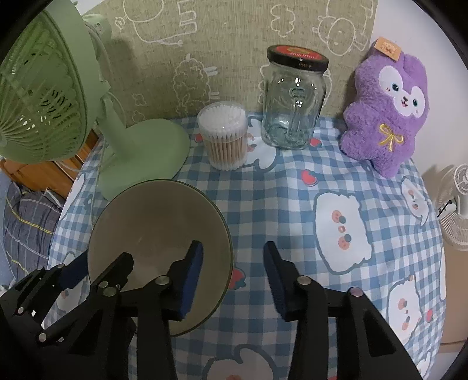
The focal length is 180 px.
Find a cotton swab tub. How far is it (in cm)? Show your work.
Pixel: (224, 140)
Endpoints: (202, 137), (247, 134)
Size in pixels = √((247 − 202)² + (137 − 134)²) = 45 px
Actual size ≈ 5.1 cm
Depth = focal length × actual size ÷ size in pixels = 180 × 5.1 ÷ 45 = 20.4 cm
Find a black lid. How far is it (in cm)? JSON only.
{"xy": [298, 59], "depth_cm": 12.9}
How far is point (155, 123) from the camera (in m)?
0.272
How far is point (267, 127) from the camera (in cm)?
23.0
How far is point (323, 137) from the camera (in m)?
0.257
